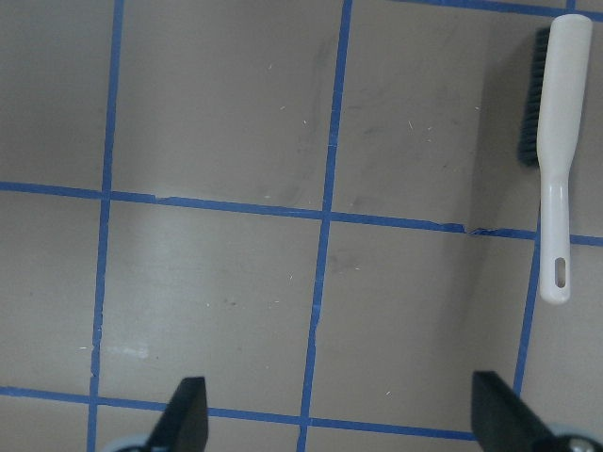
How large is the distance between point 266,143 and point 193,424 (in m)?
0.38

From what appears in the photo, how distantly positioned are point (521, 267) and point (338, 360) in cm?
22.9

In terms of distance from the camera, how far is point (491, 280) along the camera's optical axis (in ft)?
1.60

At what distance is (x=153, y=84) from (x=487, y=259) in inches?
16.28

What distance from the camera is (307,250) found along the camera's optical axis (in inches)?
19.17

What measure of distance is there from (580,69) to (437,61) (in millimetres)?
135

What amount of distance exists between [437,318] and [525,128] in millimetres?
229

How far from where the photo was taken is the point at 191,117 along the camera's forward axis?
47.5 cm

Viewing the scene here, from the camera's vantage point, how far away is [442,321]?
1.615 feet

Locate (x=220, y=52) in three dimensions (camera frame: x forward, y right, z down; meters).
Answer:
(0.468, -0.089, -0.188)

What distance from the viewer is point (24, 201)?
1.594ft

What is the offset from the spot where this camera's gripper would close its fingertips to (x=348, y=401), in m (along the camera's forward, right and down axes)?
(0.342, 0.040, 0.142)

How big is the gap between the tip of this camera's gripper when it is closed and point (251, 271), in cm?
33.7

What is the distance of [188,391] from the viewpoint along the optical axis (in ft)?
0.44

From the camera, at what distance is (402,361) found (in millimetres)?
497

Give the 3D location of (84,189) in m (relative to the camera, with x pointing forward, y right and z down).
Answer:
(0.484, -0.242, -0.042)

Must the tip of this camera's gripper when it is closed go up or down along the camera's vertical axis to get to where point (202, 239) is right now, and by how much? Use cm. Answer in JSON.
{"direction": "up", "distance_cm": 4.4}

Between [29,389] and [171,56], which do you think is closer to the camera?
[171,56]

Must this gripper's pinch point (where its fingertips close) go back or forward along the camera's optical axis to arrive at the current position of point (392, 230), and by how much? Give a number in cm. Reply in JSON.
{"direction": "forward", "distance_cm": 32.3}

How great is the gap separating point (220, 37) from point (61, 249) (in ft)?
0.96

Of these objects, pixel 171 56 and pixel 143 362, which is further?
pixel 143 362

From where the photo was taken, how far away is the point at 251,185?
0.48 metres

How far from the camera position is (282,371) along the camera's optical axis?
1.639ft

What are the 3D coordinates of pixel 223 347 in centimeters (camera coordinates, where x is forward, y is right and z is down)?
(49.8, -9.0, 13.7)
